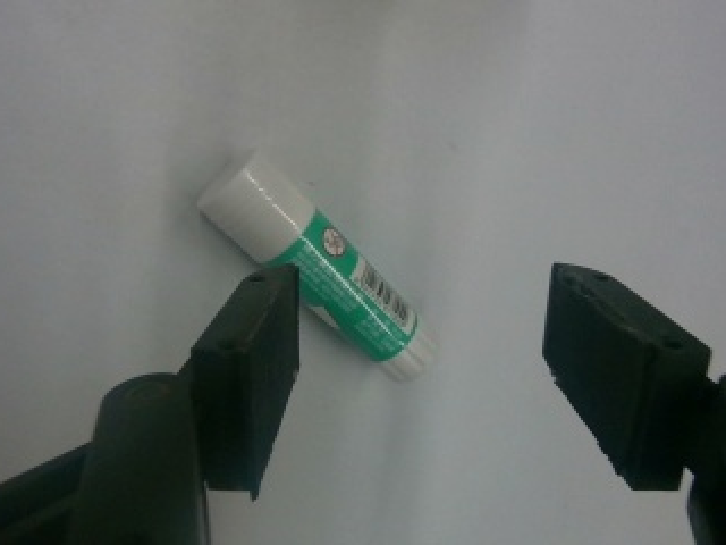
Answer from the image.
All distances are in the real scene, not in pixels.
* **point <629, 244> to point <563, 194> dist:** 6.2 cm.
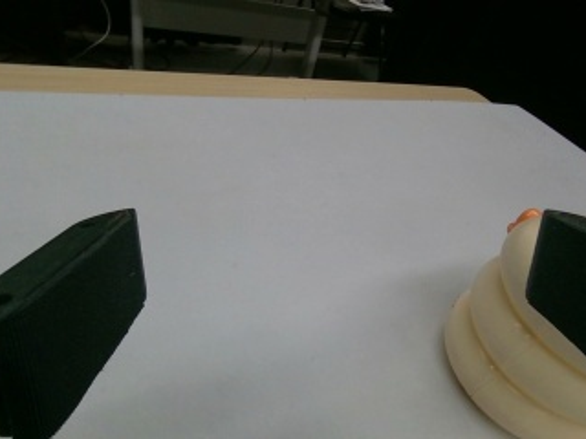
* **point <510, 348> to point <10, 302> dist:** 20.3 cm.
